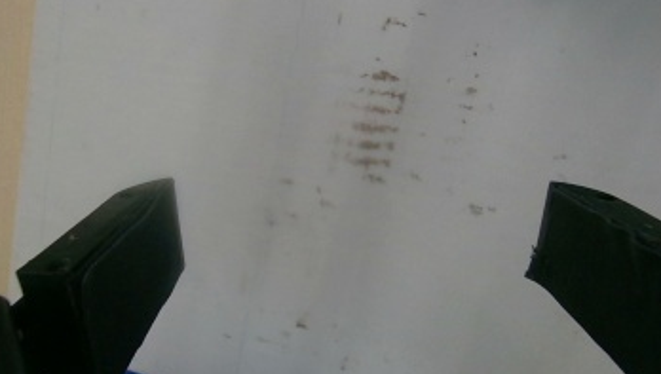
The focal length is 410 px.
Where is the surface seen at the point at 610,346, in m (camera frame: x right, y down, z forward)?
(0.048, 0.027, 0.071)

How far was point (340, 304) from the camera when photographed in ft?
0.95

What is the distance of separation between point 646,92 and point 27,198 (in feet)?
1.44

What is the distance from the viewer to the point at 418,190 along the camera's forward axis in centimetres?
27.2

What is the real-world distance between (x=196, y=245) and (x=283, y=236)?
0.220 feet

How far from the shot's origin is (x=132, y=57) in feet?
0.96

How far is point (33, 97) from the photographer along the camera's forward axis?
0.31 meters

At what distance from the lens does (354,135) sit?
0.27 meters

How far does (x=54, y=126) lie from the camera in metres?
0.31

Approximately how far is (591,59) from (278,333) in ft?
0.89

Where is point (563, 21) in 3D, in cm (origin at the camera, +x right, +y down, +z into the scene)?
(13.9, -9.9, 24.8)

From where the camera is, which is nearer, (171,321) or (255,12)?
(255,12)

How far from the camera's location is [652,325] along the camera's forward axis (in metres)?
0.06

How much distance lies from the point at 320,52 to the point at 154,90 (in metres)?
0.12

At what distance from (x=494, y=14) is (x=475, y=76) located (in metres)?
0.04

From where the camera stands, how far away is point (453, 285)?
275 millimetres

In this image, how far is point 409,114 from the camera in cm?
26.7

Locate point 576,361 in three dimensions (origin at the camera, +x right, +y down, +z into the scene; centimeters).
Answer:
(15.8, 11.3, 26.9)

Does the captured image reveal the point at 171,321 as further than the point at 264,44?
Yes

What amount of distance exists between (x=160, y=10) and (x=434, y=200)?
230 millimetres
